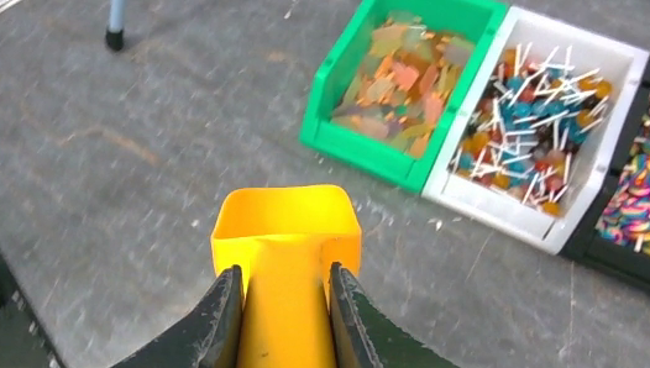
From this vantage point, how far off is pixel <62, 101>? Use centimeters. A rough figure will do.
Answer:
Maybe 55cm.
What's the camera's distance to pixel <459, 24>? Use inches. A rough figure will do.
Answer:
20in.
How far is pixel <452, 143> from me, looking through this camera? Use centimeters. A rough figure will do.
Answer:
The depth is 44cm.
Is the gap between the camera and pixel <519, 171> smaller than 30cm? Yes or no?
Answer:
No
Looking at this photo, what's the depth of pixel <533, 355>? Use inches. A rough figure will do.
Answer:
17in, roughly.
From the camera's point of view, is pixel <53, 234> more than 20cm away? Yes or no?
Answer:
Yes
